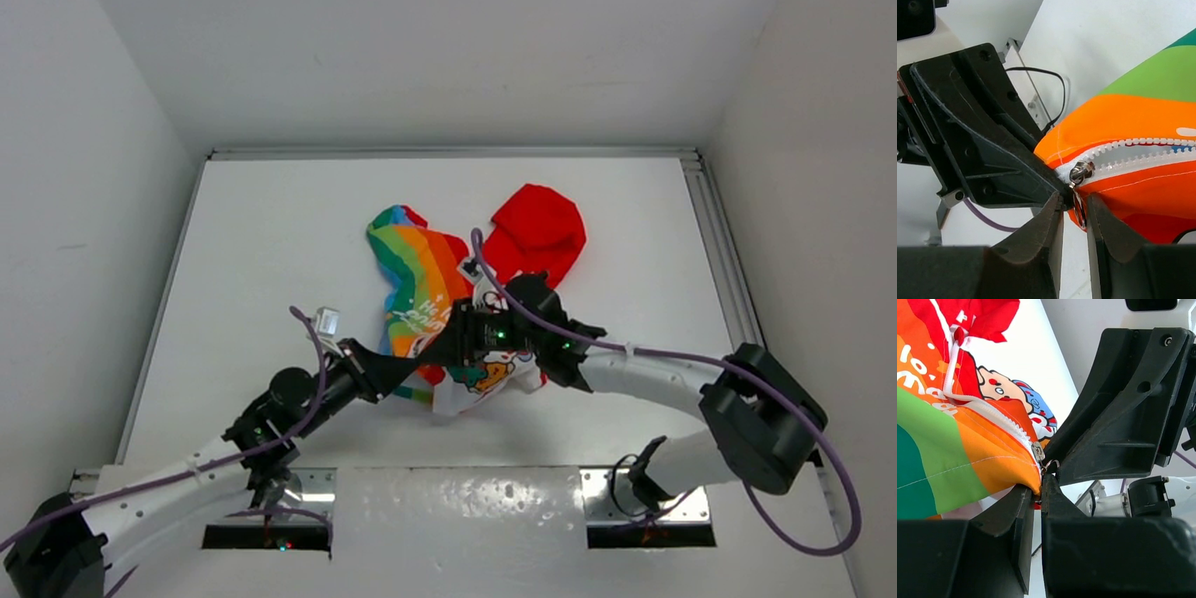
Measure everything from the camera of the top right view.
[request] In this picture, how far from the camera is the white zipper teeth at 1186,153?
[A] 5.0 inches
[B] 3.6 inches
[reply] A
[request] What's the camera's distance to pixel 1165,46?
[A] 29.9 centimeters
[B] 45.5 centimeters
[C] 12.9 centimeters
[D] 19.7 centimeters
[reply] A
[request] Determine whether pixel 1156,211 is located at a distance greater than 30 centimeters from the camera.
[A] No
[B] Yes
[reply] A
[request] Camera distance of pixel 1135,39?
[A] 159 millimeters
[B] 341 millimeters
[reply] B
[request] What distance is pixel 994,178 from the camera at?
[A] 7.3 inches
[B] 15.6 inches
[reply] A
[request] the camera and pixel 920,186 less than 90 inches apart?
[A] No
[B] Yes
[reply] B
